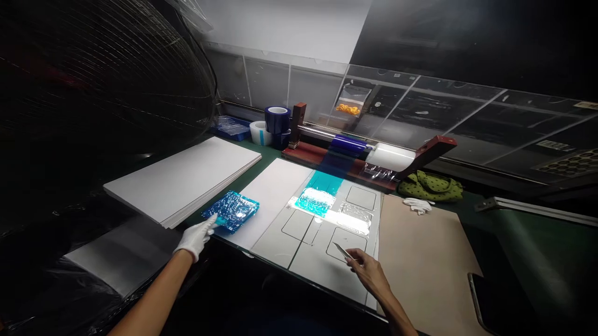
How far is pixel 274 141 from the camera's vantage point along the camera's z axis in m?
0.803

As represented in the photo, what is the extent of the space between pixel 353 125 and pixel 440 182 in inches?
21.69

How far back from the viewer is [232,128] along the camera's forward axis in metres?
0.834

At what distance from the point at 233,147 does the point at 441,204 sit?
1.074 meters

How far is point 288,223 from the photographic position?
51.7cm

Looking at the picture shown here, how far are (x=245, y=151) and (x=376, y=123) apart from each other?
62.5cm

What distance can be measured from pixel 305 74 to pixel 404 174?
663mm

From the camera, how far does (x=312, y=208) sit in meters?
0.559

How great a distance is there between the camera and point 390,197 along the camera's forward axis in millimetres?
649

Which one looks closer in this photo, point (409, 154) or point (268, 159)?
point (409, 154)

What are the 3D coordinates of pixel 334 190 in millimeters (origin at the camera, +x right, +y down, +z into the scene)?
(168, 133, 645)

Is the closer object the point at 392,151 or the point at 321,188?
the point at 392,151

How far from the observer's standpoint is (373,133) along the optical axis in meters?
0.660

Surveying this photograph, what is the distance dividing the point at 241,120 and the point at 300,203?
734 mm

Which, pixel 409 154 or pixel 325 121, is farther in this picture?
pixel 325 121

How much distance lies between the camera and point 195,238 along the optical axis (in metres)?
0.339

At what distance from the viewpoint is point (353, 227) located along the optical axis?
1.739 feet

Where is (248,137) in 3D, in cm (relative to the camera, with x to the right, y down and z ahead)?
(-29.0, -24.6, 87.2)

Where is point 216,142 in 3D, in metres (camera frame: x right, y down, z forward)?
(-0.413, -0.173, 0.743)

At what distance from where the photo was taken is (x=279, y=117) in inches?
26.63

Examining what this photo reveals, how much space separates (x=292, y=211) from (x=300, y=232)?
0.313 ft
